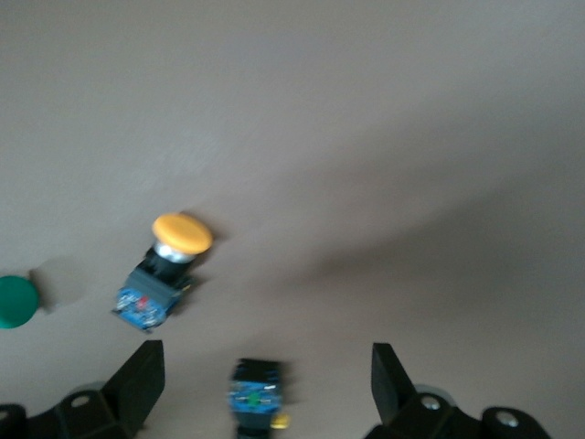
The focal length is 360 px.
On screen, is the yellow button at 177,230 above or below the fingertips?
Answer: above
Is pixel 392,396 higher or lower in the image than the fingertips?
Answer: lower
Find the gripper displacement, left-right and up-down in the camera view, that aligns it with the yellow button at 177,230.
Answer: left 6.7 centimetres, up 4.4 centimetres
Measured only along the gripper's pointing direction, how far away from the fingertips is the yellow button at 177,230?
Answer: 7.8 centimetres
